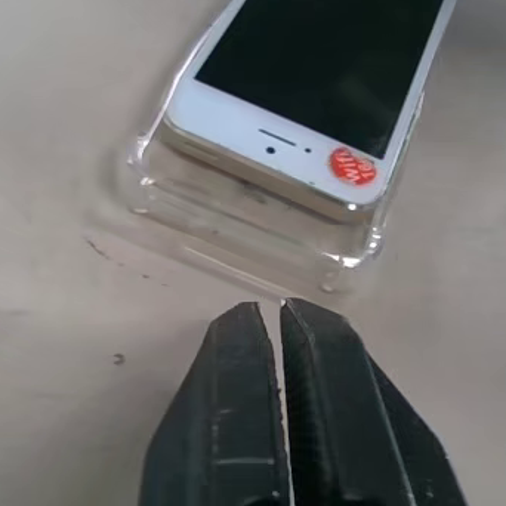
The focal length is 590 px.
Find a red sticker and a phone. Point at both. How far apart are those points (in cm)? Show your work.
Red sticker: pixel (354, 169), depth: about 13.1 cm
Phone: pixel (298, 95), depth: about 13.8 cm
Gap in the image plane: about 2.3 cm
Depth gap = 13.8 - 13.1 = 0.7 cm
Straight-line distance = sqrt(gap in the image plane^2 + depth gap^2) = sqrt(2.3^2 + 0.7^2) = 2.4 cm
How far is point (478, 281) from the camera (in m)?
0.135
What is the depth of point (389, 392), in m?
0.071
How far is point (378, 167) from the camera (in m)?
0.132
